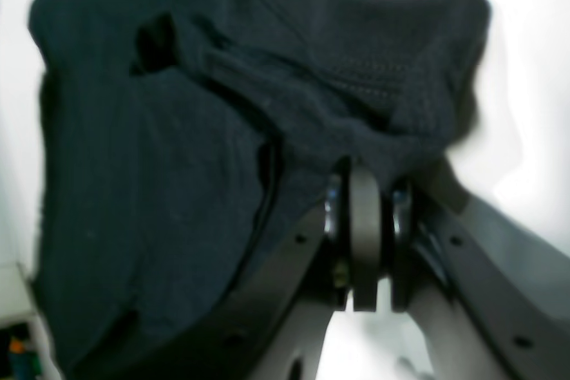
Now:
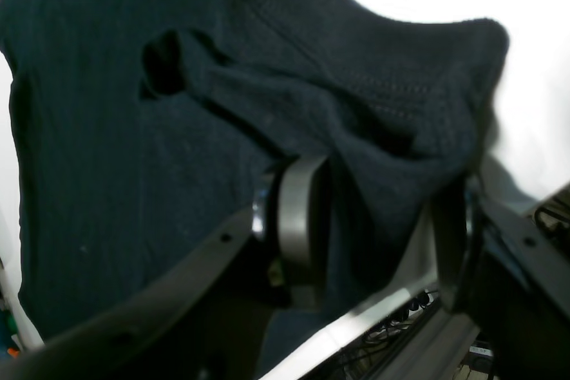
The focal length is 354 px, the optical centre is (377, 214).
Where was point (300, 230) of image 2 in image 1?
moved
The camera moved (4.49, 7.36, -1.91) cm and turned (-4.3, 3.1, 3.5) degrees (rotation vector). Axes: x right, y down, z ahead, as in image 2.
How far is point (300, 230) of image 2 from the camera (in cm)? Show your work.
Same point in image 1: it moved, so can't triangulate
Estimated depth ≈ 8.7 cm
